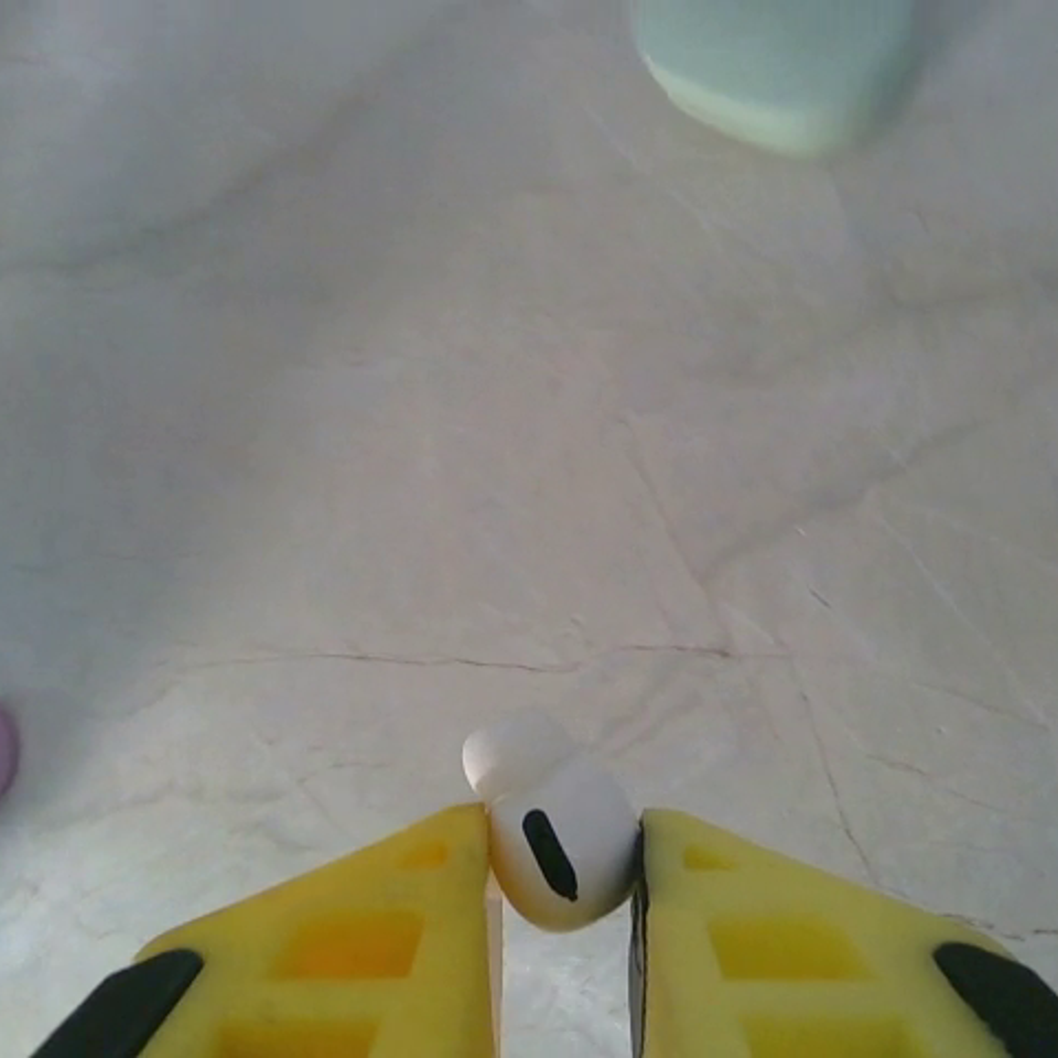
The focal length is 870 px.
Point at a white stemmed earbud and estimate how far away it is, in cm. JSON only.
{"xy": [565, 825], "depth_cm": 8.0}
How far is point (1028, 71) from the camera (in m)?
0.173
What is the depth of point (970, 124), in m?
0.177
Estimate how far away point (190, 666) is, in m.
0.255
